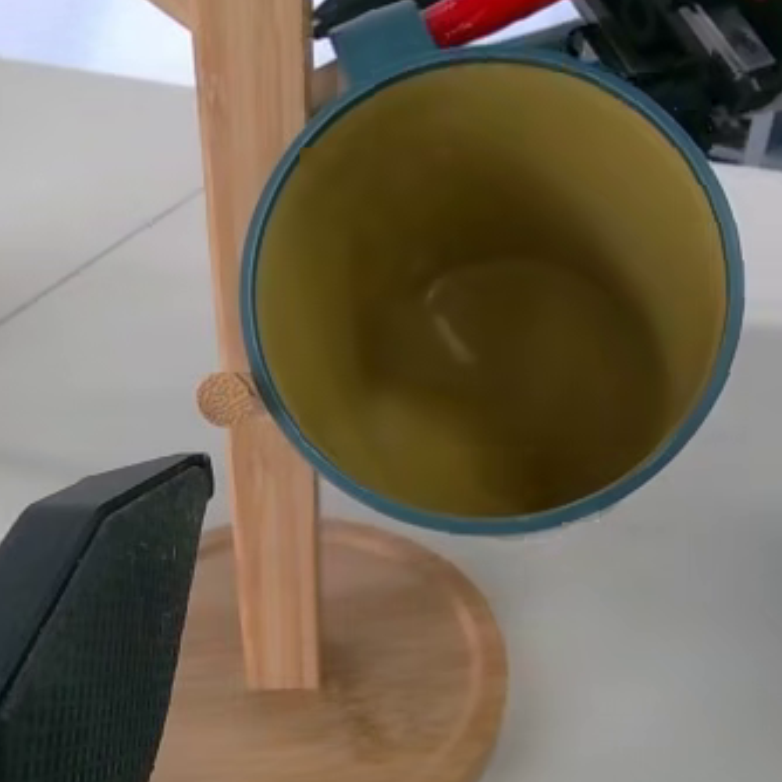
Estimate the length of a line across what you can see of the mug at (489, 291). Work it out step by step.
Real span ≈ 7.1 cm
Endpoints: (254, 291), (726, 291)
Span in the image = 726 − 254 = 472 px
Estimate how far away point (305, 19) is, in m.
0.17
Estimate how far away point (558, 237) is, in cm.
17.8
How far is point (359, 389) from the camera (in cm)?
17.7
